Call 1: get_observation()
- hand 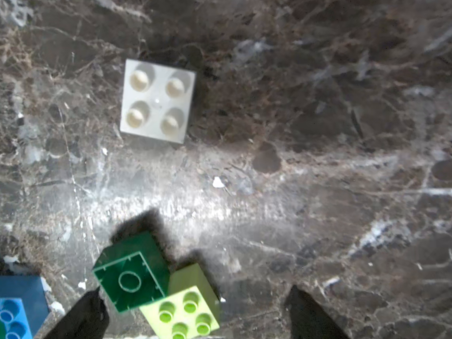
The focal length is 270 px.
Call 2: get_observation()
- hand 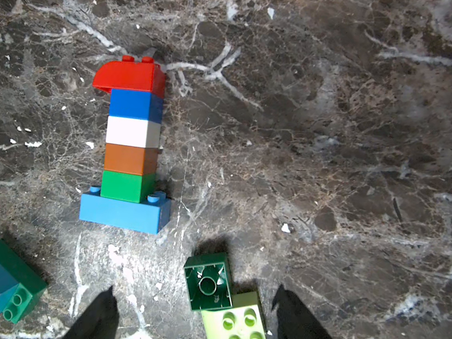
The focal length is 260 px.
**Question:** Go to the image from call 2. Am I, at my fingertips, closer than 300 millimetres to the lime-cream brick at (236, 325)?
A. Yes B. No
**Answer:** A

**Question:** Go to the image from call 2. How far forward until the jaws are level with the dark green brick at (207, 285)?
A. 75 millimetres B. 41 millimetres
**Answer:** A

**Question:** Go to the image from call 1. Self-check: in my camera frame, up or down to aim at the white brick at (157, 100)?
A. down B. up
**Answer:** B

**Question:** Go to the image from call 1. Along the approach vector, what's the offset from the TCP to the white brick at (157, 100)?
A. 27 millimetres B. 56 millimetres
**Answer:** B

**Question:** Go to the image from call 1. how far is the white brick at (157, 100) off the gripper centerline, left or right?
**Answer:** 17 millimetres left

